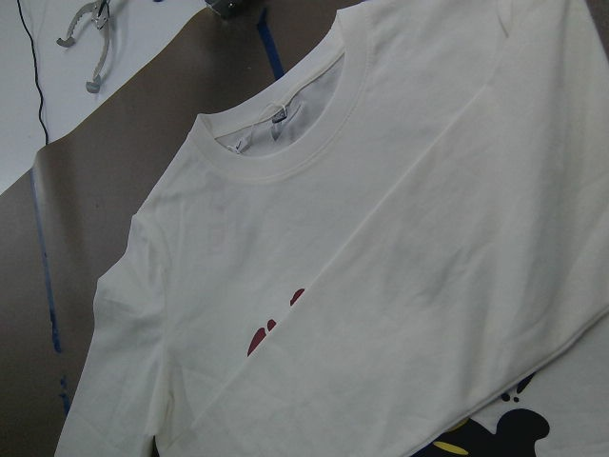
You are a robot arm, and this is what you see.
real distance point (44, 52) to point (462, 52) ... 803mm
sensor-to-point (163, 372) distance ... 428mm
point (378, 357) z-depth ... 322mm
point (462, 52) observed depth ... 313mm
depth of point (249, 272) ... 392mm
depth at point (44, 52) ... 812mm
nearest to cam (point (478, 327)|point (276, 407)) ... point (478, 327)
